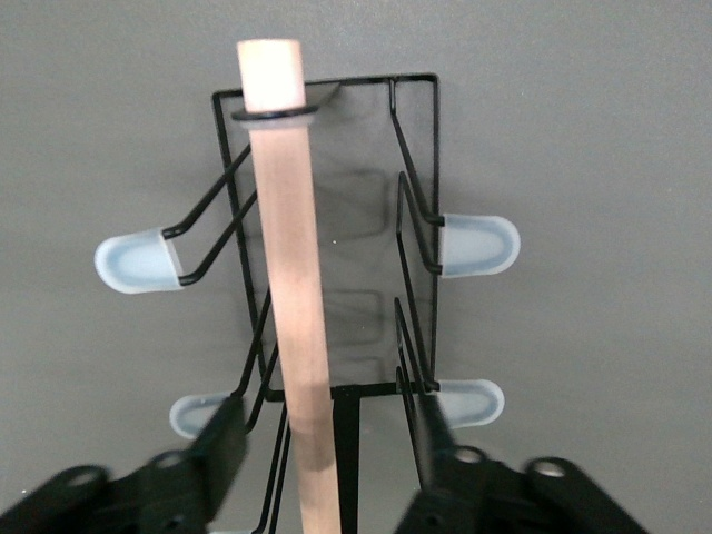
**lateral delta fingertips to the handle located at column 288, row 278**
0.3 inches left.

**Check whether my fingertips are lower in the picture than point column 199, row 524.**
No.

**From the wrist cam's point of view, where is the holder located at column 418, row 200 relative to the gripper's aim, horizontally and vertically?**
1.9 inches right, then 3.8 inches up.

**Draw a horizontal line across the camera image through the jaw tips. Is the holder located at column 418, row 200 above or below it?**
Above.

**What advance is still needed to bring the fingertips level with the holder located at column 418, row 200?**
Approximately 4.8 inches.

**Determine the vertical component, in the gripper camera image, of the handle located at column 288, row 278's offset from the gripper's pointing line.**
2.6 inches up.

